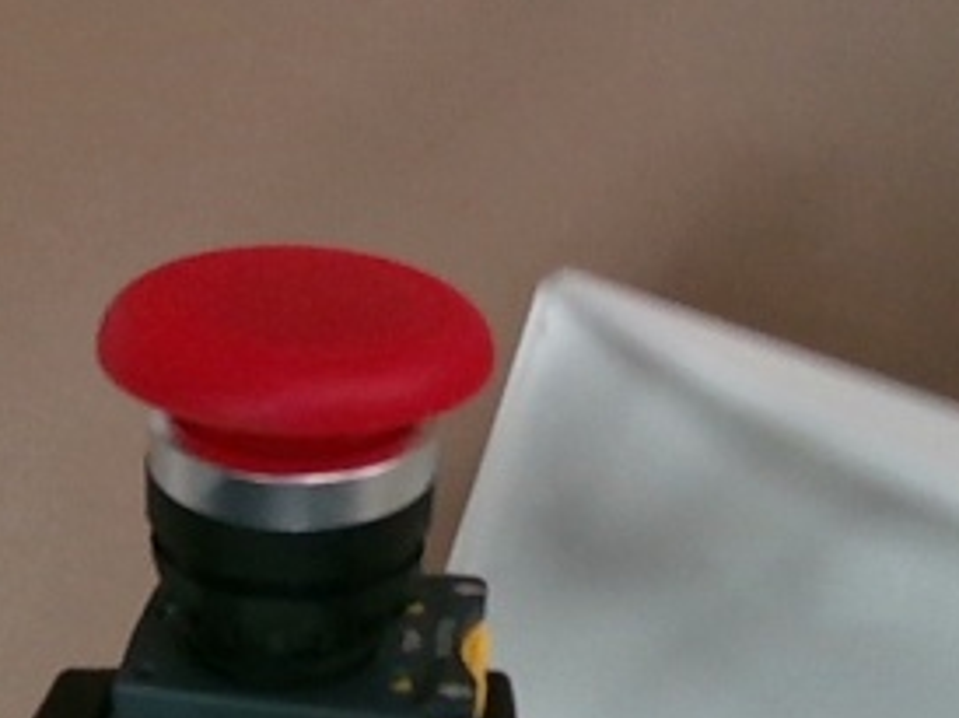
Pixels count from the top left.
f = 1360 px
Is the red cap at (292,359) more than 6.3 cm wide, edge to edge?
no

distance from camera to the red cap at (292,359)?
0.132 m

